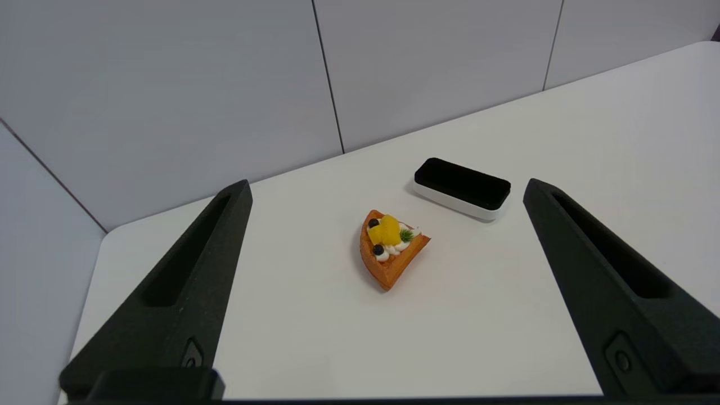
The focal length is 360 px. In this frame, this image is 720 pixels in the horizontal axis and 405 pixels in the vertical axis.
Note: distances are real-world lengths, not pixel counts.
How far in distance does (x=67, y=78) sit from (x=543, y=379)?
2.011ft

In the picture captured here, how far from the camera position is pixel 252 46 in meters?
0.47

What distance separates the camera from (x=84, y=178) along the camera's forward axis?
0.51 m

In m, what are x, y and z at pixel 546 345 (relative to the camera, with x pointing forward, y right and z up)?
(0.353, 0.177, -0.135)

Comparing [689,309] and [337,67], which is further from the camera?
[337,67]

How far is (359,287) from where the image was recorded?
43.2cm

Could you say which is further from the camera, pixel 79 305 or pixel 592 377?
pixel 79 305

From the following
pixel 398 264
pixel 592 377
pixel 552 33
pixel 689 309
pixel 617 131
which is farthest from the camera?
pixel 552 33

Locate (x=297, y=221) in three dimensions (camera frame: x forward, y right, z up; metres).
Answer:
(0.529, -0.099, -0.021)

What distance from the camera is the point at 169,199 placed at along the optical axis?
58.1 centimetres

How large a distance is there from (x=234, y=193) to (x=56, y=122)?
1.640 ft

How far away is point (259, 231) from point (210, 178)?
0.14m

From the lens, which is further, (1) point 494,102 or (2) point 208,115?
(1) point 494,102

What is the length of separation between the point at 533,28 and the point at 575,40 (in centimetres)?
10.5

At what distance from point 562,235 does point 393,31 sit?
0.50m

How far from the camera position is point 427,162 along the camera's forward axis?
0.53 m

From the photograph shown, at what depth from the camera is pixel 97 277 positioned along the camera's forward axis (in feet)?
1.66

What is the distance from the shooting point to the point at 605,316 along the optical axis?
3.22 inches

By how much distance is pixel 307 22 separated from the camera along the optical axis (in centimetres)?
47.8

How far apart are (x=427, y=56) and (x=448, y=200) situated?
0.24 metres

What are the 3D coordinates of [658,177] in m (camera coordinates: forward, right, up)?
(0.491, 0.400, 0.041)

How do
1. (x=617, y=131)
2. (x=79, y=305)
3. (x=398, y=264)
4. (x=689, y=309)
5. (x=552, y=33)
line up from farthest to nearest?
(x=552, y=33) → (x=617, y=131) → (x=79, y=305) → (x=398, y=264) → (x=689, y=309)

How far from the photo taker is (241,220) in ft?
0.36
